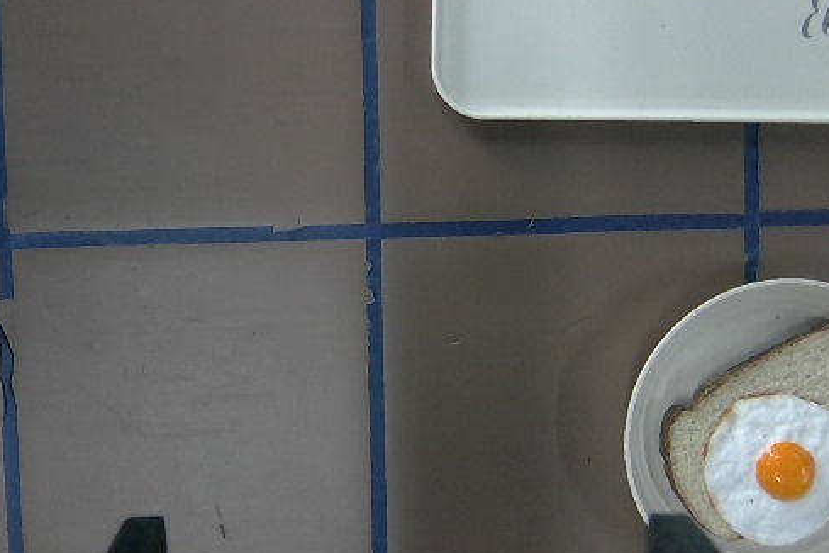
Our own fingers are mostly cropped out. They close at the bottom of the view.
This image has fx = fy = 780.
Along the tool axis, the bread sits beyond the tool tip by three hundred seventeen millimetres.
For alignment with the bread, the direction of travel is right.
